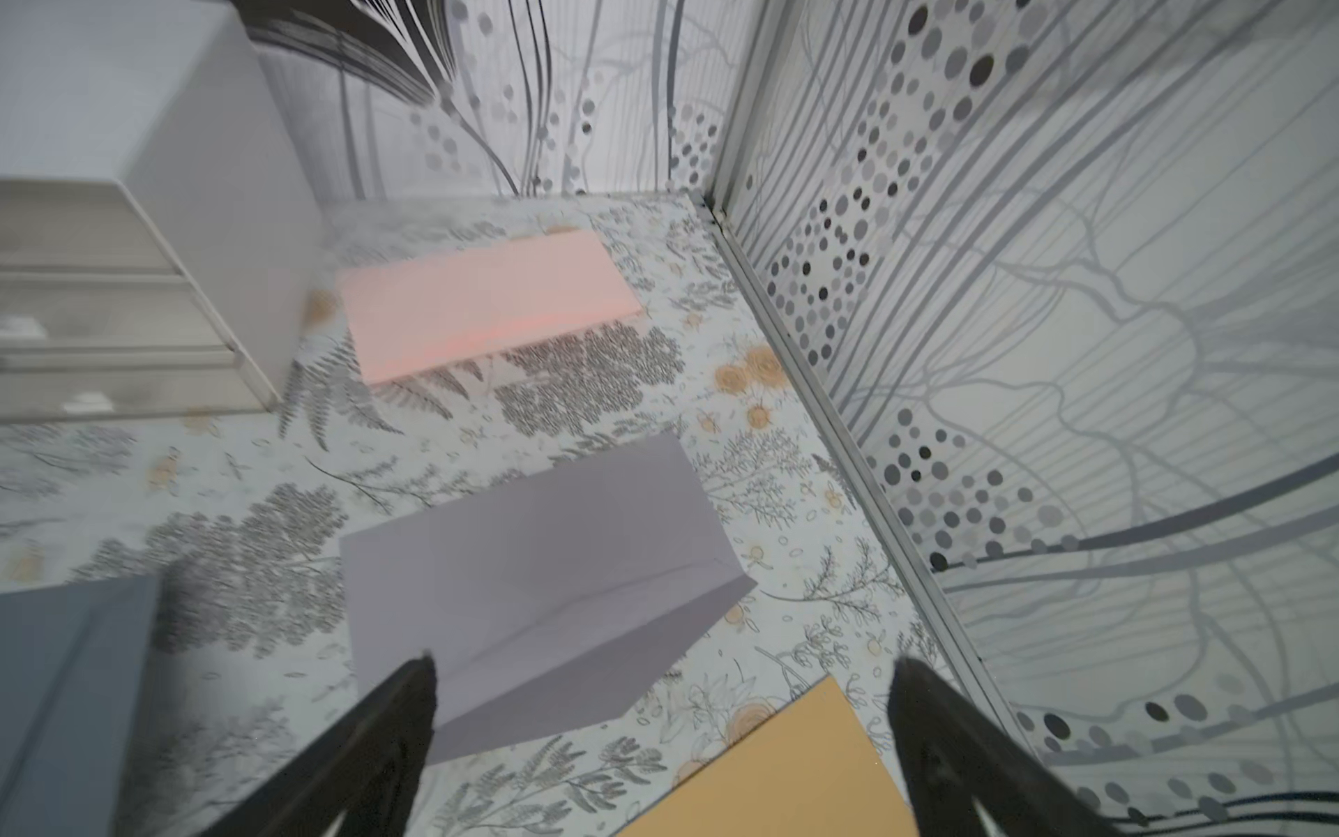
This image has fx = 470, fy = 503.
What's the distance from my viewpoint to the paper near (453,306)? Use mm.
Around 373 millimetres
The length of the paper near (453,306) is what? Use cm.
Around 21.7 centimetres
